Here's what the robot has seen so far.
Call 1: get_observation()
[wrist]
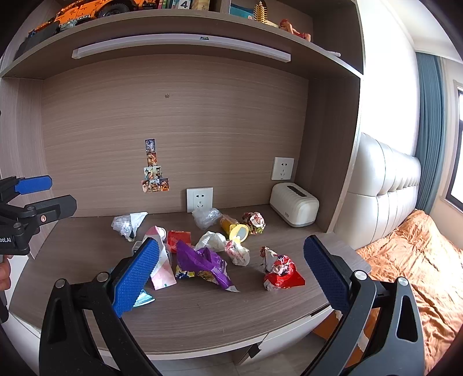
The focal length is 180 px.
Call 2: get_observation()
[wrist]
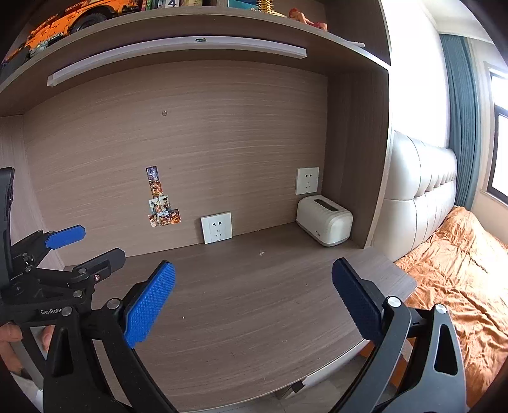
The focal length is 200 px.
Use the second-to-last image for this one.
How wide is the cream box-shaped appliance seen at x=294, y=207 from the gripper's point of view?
roughly 12.3 cm
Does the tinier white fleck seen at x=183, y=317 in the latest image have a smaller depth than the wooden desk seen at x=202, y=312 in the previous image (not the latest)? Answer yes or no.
no
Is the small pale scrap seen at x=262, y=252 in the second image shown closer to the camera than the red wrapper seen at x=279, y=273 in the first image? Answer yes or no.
no
